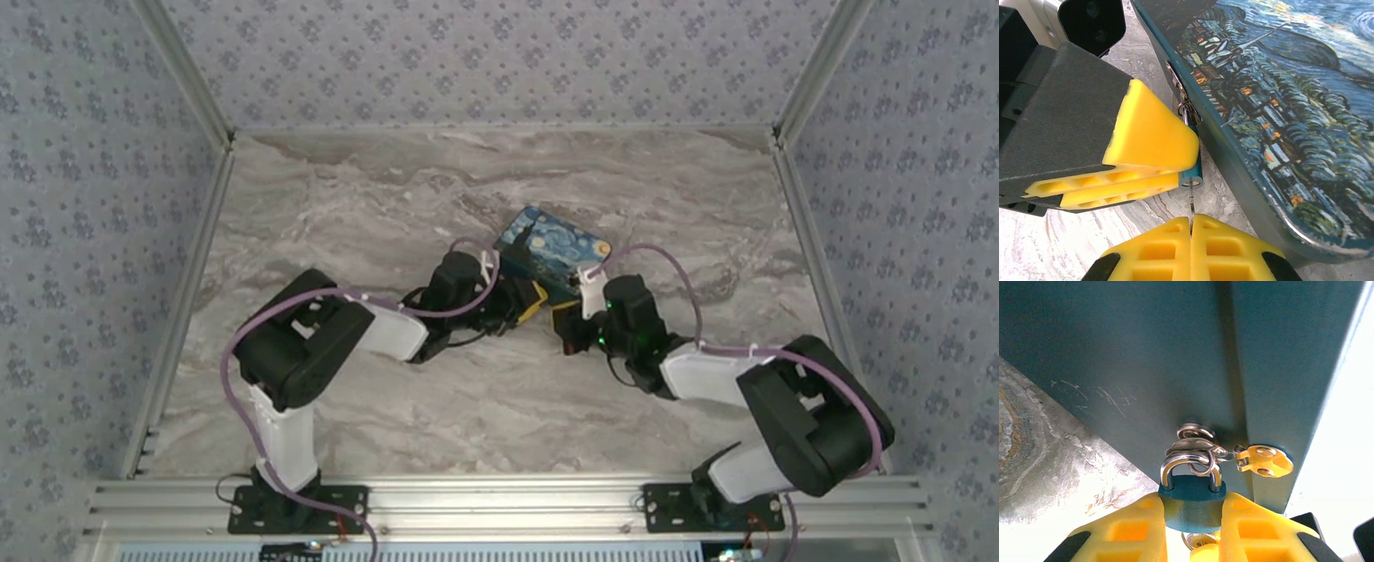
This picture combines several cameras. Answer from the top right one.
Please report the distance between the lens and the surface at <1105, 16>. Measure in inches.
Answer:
about 4.7 inches
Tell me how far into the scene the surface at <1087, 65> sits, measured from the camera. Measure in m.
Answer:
about 0.074 meters
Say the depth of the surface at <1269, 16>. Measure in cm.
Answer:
about 12.2 centimeters
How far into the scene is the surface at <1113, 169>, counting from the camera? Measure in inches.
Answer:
about 3.2 inches
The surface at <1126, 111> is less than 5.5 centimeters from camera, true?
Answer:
no
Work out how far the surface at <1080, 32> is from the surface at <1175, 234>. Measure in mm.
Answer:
about 103 millimeters
